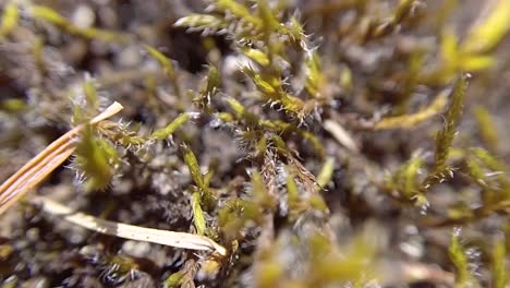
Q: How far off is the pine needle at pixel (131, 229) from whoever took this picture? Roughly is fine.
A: Approx. 6 cm.
